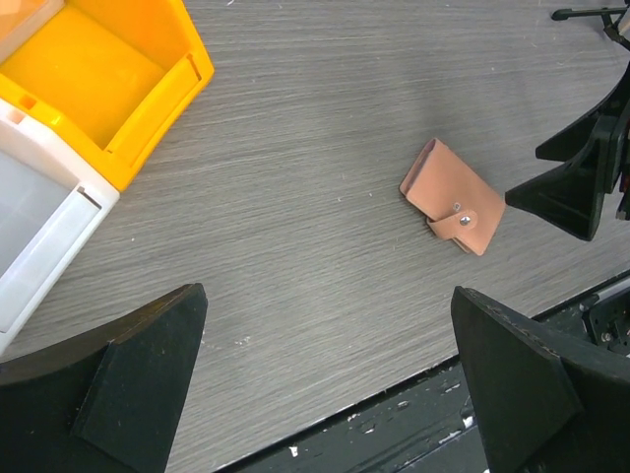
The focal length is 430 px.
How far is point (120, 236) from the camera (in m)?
0.306
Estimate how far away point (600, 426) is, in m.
0.066
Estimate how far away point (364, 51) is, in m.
0.429
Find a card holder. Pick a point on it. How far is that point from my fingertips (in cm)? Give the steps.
Where the fingertips would meet: at (325, 290), depth ≈ 14.9 cm
Card holder: at (443, 187), depth ≈ 42.6 cm
Ahead = object depth - fingertip depth = 42.6 - 14.9 = 27.7 cm
Right of the fingertips ≈ 11.2 cm
Down from the fingertips ≈ -6.8 cm
Straight-line distance = sqrt(ahead^2 + right^2 + down^2) = sqrt(27.7^2 + 11.2^2 + (-6.8)^2) = 30.6 cm
